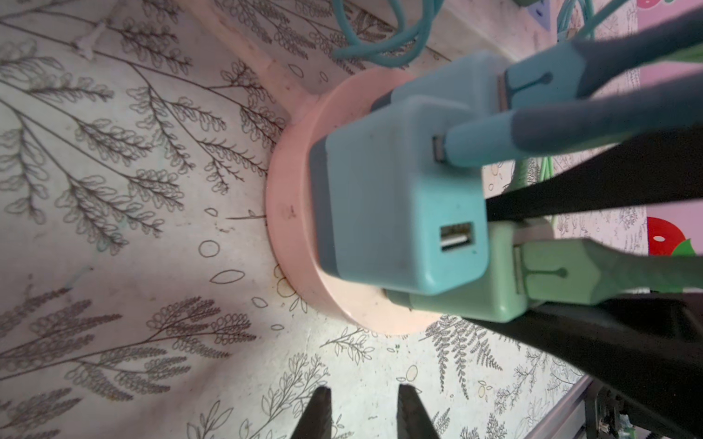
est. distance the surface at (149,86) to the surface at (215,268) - 2 inches.
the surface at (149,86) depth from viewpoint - 4 inches.
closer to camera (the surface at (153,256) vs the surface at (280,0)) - The surface at (153,256).
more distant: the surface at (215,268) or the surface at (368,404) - The surface at (368,404).
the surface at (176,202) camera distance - 4 inches.
